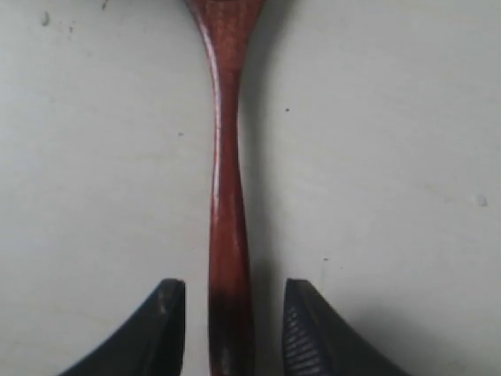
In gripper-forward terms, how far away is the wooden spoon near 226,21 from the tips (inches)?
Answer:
2.1 inches.
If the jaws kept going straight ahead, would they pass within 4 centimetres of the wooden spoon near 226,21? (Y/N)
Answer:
N.
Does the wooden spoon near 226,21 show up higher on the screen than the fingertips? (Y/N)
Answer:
Y.
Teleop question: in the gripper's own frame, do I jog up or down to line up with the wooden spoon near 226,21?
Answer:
Up.
